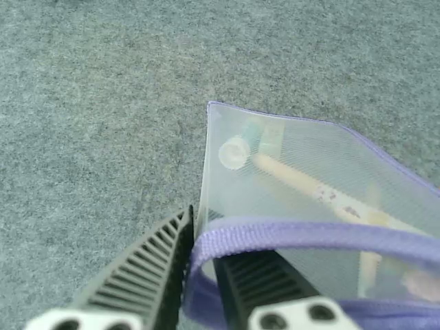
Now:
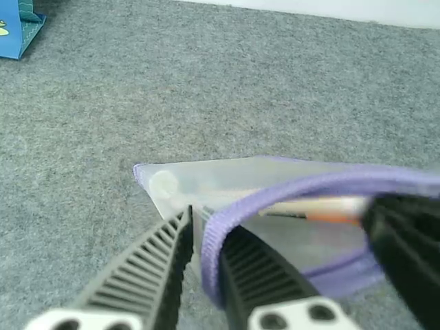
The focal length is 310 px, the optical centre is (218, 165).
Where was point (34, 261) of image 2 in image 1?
[81, 217]
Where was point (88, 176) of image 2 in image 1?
[140, 135]
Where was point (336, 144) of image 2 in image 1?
[419, 135]
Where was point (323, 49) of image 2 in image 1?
[421, 16]
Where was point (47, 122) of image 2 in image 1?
[102, 70]
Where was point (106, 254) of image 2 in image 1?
[153, 221]
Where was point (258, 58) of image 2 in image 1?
[340, 20]
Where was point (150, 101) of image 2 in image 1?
[213, 59]
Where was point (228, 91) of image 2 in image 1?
[301, 56]
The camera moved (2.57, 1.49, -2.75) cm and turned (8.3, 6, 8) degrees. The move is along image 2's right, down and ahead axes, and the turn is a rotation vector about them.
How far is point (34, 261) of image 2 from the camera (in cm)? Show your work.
Match in image 1: (81, 217)
Lens distortion: small
Corrected for the turn = (81, 217) rotated by (-8.3, -6, -8) degrees = (46, 292)
Disparity in y = 292 − 261 = 31 px
Pixels from centre = 292 − 165 = 127 px
Depth = (focal length × move down − pixels from centre × move ahead) ÷ disparity = (310 × 1.49 − 127 × (-2.75)) ÷ 31 = (461.9 − (-349.25)) ÷ 31 = 811.15 ÷ 31 = 26.2 cm
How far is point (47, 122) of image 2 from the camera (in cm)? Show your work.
Match in image 1: (102, 70)
Lens distortion: small
Corrected for the turn = (102, 70) rotated by (-8.3, -6, -8) degrees = (58, 133)
Disparity in x = 58 − 47 = 11 px
Pixels from centre = 58 − 218 = -160 px
Depth = (focal length × move right − pixels from centre × move ahead) ÷ disparity = (310 × 2.57 − (-160) × (-2.75)) ÷ 11 = (796.7 − 440) ÷ 11 = 356.7 ÷ 11 = 32.4 cm
